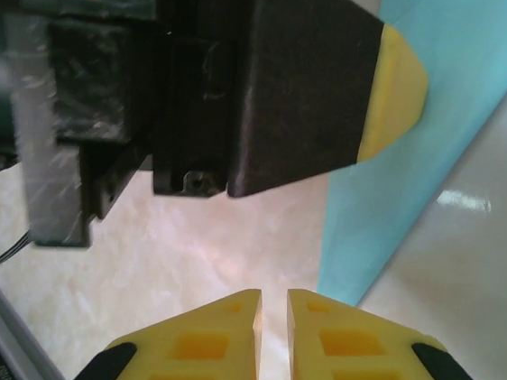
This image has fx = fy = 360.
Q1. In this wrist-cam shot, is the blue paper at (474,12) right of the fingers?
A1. yes

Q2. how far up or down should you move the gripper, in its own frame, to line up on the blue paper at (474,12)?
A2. up: 2.7 inches

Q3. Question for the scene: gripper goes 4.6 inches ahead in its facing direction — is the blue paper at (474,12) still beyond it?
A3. no

